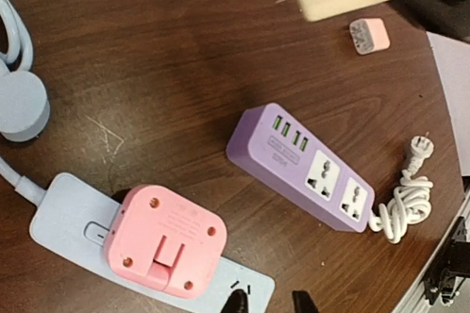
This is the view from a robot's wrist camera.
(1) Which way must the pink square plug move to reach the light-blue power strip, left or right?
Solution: left
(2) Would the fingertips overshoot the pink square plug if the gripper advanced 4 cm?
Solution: no
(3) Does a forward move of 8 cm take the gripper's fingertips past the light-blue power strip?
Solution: yes
